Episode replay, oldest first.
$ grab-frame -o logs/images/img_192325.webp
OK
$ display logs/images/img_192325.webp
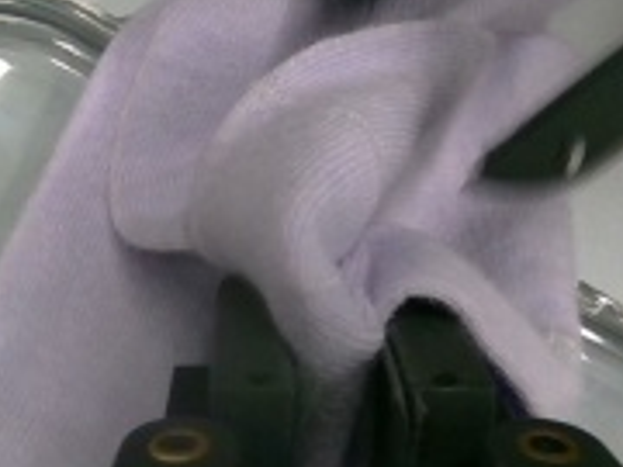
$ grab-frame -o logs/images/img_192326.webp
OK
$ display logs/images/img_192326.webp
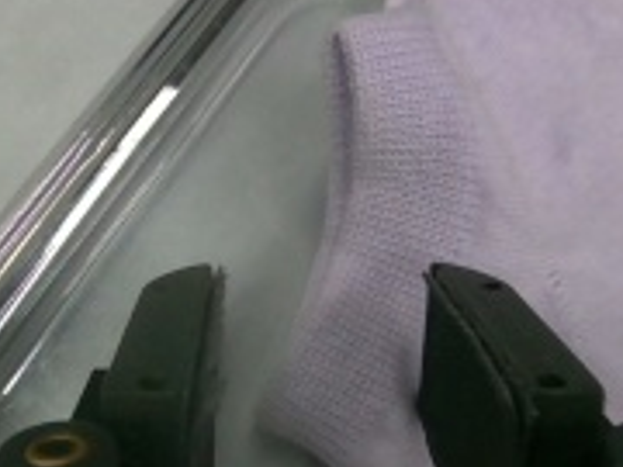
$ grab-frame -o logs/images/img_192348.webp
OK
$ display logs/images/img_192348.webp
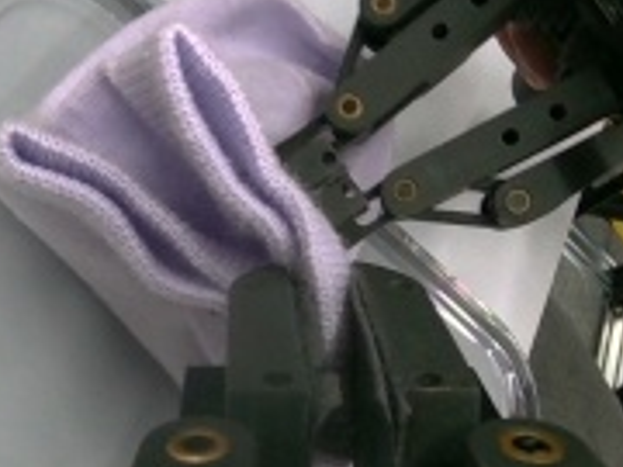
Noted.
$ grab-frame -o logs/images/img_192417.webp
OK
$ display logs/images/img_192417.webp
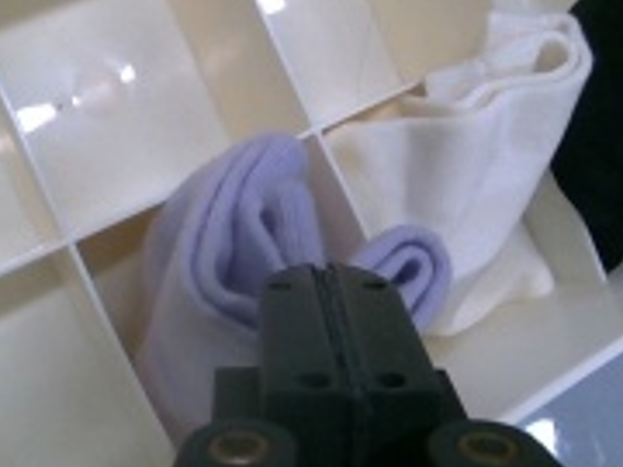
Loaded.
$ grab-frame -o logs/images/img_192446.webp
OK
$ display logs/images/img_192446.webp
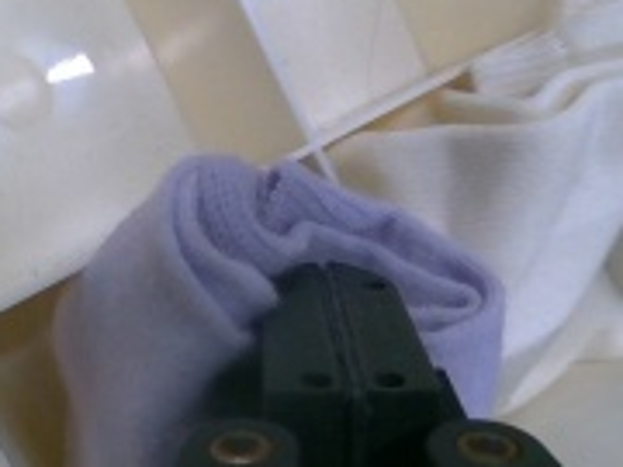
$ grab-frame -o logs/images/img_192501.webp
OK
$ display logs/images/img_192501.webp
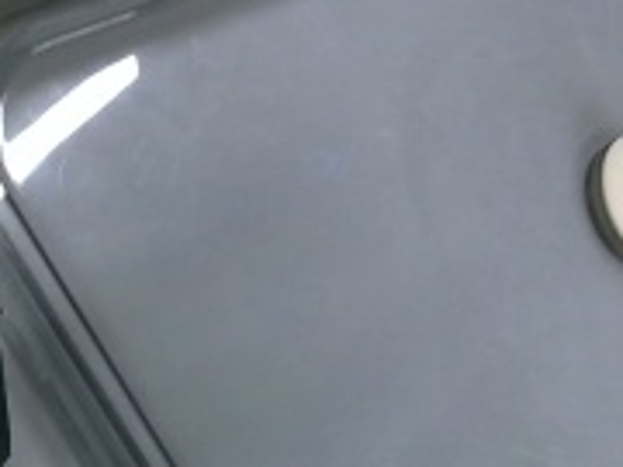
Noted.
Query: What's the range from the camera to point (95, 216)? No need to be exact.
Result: Approximately 130 mm.
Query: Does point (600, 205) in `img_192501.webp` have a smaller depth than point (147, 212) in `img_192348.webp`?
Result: No.
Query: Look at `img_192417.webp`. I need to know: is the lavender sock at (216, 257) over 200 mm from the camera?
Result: No.
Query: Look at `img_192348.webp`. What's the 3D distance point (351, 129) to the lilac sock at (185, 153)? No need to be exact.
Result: Approximately 67 mm.
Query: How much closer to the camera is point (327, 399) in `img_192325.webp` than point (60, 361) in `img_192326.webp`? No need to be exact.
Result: 32 mm.
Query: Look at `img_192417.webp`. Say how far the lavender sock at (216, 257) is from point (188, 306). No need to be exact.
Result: Approximately 9 mm.
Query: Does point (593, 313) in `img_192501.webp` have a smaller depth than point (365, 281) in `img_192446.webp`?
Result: No.
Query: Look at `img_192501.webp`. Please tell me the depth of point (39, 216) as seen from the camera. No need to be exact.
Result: Approximately 125 mm.
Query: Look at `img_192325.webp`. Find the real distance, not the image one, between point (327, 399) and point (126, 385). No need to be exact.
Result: Approximately 31 mm.
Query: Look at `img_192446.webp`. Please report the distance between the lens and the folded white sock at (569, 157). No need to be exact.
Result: Approximately 110 mm.
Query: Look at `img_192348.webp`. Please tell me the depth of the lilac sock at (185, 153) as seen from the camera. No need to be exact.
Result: Approximately 95 mm.
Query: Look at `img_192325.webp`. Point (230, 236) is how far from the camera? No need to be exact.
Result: Approximately 85 mm.
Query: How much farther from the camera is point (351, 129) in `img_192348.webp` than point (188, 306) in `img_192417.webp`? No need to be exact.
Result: 34 mm.
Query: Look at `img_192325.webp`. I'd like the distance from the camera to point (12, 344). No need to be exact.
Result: Approximately 92 mm.
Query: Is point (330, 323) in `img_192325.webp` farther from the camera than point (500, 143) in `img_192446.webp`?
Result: No.
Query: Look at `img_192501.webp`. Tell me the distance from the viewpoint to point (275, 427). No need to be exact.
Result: Approximately 137 mm.
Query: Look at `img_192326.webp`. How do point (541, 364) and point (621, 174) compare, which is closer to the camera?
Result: Point (541, 364).
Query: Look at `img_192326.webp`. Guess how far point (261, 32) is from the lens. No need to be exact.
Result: Approximately 140 mm.
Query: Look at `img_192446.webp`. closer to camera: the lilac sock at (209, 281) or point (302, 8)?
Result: The lilac sock at (209, 281).
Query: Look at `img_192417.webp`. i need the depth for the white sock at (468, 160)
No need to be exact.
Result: Approximately 164 mm.
